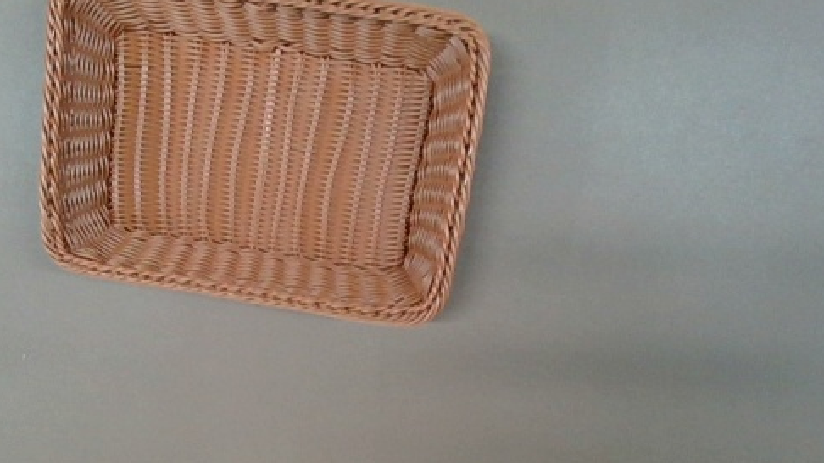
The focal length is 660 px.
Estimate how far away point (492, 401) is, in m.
0.624
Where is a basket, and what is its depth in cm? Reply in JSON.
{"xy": [258, 141], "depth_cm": 58.0}
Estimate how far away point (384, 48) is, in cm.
53.8
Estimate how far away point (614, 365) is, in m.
0.610
